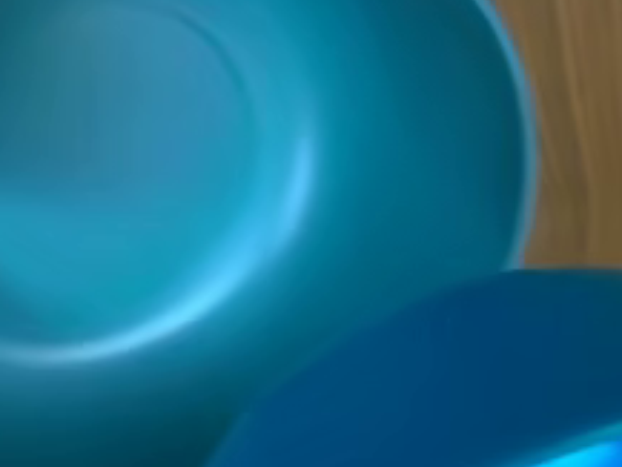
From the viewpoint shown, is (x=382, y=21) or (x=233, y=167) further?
(x=233, y=167)

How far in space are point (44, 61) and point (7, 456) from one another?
99 millimetres

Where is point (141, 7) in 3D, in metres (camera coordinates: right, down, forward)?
(-0.039, -0.051, 0.211)

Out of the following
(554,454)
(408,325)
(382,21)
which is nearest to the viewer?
(554,454)

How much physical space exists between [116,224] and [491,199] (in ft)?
0.31

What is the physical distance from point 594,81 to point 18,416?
24.8 centimetres

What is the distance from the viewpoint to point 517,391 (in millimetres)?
76

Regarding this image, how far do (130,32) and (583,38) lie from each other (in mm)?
198

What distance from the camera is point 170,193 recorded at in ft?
0.80

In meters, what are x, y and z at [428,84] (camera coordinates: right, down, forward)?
(0.025, -0.032, 0.213)

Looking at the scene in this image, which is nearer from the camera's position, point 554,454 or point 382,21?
point 554,454

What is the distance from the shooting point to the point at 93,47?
0.698 ft

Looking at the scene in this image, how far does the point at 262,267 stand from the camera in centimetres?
26.5

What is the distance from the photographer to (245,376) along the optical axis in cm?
25.9

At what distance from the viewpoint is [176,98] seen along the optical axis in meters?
0.23

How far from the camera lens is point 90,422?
247mm

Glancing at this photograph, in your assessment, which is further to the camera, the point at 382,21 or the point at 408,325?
the point at 382,21

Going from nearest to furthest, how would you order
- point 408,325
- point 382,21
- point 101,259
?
point 408,325, point 382,21, point 101,259

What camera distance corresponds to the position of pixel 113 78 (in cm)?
21.9

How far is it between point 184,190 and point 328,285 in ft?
0.15

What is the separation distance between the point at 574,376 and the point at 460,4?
11.8cm

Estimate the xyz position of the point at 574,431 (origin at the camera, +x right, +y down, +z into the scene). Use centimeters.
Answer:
(1.8, 1.4, 6.8)

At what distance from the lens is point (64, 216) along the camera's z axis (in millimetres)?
233
